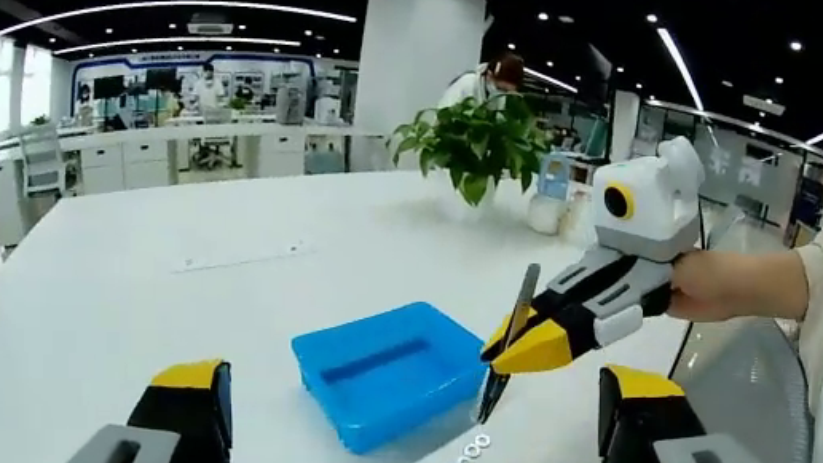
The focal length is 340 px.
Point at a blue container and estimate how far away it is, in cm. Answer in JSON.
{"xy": [385, 372], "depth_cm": 32.2}
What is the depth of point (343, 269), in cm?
54.2
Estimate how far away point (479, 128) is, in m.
0.729
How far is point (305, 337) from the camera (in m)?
0.287
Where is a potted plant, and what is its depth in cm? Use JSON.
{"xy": [490, 141], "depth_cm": 74.0}
